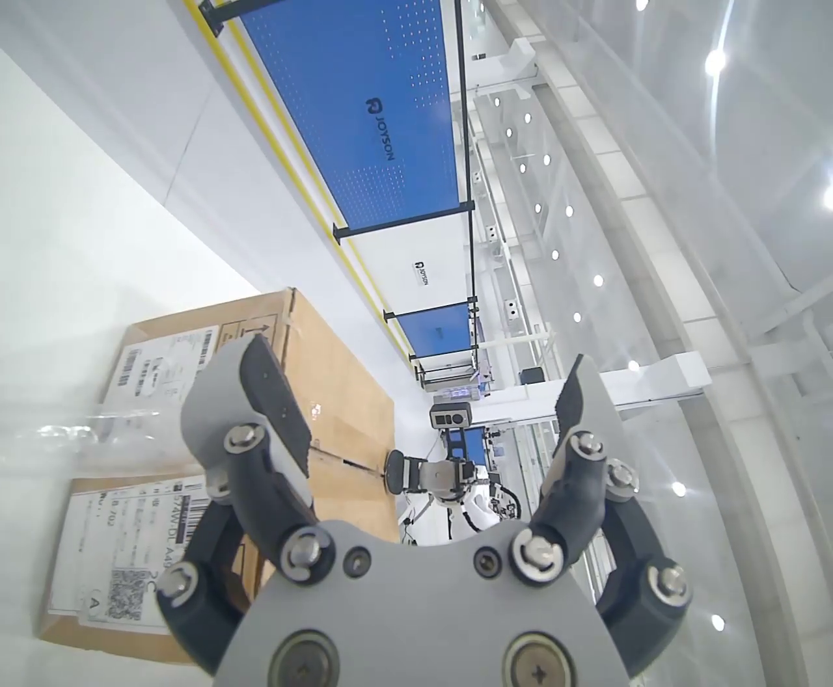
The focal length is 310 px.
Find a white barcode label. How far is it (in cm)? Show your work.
Position in the image: (134, 354)
Edges: (120, 386), (135, 348)
Apparent span = √((135 - 120)² + (386 - 348)²) = 41 px
Actual span ≈ 3.3 cm
Distance = focal length × actual span / apparent span = 310 × 3.3 / 41 = 25.0 cm
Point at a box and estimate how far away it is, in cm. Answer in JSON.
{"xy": [348, 414], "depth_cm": 32.1}
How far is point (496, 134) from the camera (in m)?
8.085
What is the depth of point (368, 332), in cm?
310.8
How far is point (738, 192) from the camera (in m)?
3.982
